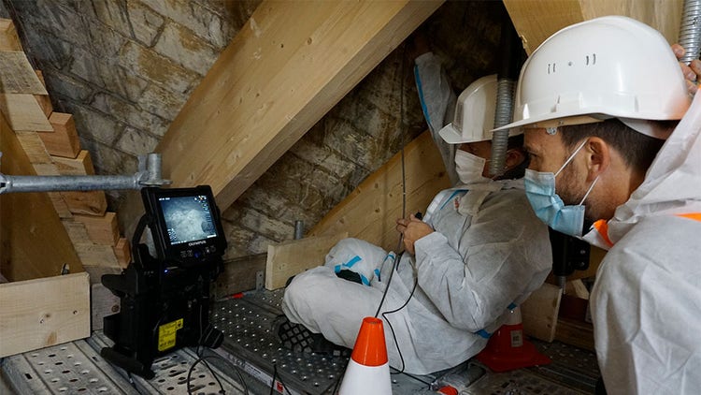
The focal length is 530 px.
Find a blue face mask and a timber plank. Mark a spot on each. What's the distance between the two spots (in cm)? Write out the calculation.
Blue face mask: at (553, 201), depth ≈ 87.1 cm
Timber plank: at (388, 193), depth ≈ 175.9 cm
Gap across the image ≈ 20.8 cm
Depth gap = 175.9 − 87.1 = 88.8 cm
Straight-line distance = √(gap across the image² + depth gap²) = √(20.8² + 88.8²) = 91.2 cm
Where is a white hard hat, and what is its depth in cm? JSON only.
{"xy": [601, 78], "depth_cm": 79.8}
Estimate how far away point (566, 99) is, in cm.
82.0
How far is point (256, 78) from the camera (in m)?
1.31
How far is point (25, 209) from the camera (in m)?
1.41
